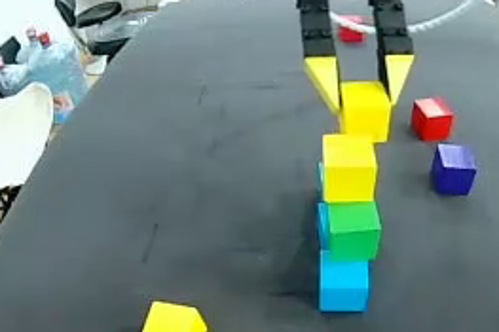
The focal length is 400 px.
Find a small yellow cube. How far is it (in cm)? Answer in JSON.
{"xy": [365, 101], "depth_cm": 24.1}
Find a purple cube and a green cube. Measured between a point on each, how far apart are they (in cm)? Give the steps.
Purple cube: pixel (454, 169), depth: about 30.4 cm
Green cube: pixel (351, 221), depth: about 23.7 cm
Gap in the image plane: about 10.9 cm
Depth gap = 30.4 - 23.7 = 6.7 cm
Total distance = sqrt(gap in the image plane^2 + depth gap^2) = sqrt(10.9^2 + 6.7^2) = 12.8 cm
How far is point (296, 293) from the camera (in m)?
0.277
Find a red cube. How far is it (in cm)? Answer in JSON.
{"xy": [433, 112], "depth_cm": 35.3}
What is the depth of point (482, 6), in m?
0.637
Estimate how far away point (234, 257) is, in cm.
30.1
